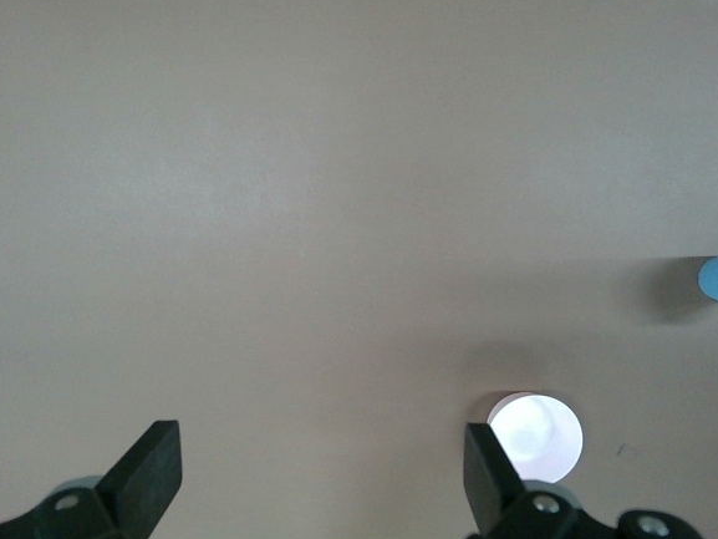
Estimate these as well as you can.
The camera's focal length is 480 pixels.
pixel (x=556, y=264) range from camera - 24.3 inches
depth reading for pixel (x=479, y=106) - 23.6 inches
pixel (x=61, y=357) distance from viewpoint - 24.9 inches
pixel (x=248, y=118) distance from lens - 23.8 inches
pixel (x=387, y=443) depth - 25.2 inches
